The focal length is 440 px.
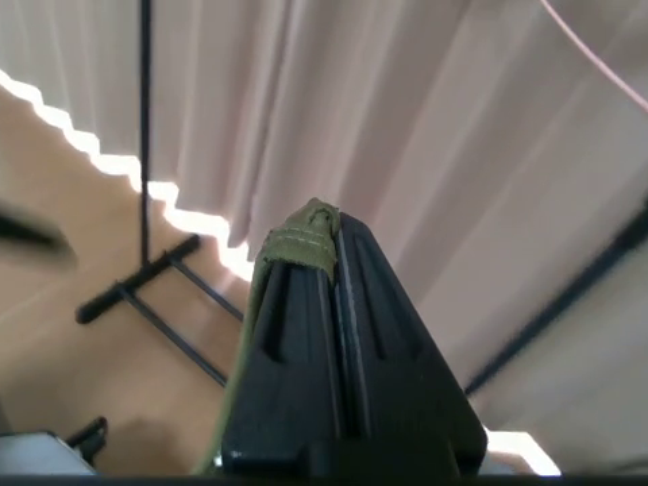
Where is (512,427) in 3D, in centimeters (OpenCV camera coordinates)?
(45.5, 44.6, 108.8)

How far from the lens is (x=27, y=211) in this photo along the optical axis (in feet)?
3.69

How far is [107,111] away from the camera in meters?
1.16

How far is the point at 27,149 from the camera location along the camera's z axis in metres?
1.23

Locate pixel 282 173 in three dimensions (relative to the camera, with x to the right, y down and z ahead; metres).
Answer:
(-0.093, -0.159, 1.009)

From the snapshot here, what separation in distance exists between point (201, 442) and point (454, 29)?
0.87m

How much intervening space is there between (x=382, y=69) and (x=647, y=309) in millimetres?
620

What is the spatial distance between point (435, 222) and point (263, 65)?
45.9 centimetres

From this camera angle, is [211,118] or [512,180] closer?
[512,180]

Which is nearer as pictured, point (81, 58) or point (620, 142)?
point (620, 142)

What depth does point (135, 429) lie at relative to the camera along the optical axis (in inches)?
33.50

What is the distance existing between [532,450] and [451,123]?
0.80m

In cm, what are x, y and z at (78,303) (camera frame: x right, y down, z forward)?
(-56.8, 14.0, 98.6)

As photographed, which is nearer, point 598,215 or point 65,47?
point 598,215

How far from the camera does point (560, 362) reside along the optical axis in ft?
3.14

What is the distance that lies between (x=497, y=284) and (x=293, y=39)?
2.024 feet

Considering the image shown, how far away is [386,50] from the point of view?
2.404 ft

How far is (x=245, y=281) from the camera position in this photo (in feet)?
3.74

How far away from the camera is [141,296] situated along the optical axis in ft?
3.41

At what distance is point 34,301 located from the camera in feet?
3.15

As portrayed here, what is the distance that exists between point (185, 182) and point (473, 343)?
824 millimetres
